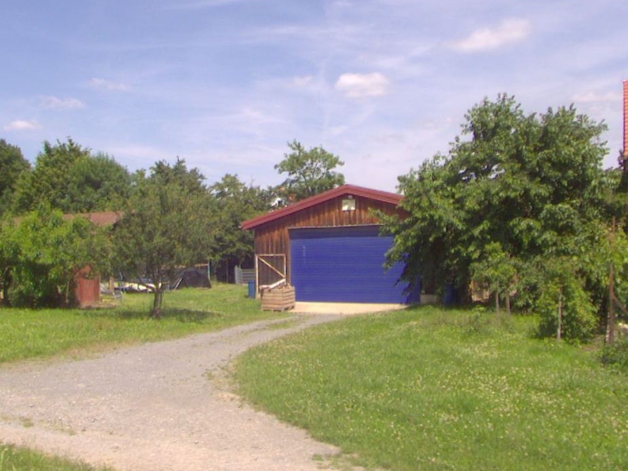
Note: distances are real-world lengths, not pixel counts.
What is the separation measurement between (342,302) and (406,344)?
16.2 metres

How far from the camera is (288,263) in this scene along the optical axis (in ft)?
100

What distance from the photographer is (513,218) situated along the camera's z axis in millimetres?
21941

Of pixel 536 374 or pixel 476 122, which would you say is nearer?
pixel 536 374

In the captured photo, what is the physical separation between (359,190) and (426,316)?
9.25 metres

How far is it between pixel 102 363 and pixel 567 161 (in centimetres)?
1527

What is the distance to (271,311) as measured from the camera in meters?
26.7

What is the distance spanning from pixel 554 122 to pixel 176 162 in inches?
1890

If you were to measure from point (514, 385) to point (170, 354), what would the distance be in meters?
7.25

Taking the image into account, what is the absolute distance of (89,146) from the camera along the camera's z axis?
56.2 meters

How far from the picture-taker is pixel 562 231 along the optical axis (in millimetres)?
21525

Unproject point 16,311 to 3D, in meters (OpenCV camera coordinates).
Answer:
(-9.46, 2.33, 20.23)

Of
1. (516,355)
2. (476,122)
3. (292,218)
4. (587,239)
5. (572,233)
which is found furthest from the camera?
(292,218)

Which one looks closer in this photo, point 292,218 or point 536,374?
point 536,374

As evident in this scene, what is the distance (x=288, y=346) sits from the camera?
45.9ft

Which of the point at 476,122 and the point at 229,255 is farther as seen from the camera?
the point at 229,255

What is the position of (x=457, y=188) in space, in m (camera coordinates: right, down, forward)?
(4.75, -1.50, 23.20)

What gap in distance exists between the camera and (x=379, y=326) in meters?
17.3

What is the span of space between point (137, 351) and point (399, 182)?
11.8m

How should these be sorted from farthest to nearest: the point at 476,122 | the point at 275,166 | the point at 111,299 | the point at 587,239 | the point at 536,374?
1. the point at 275,166
2. the point at 111,299
3. the point at 476,122
4. the point at 587,239
5. the point at 536,374

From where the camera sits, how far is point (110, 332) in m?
16.9

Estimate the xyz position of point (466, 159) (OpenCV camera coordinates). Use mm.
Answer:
(4961, -2410, 22808)

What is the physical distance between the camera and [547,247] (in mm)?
20903
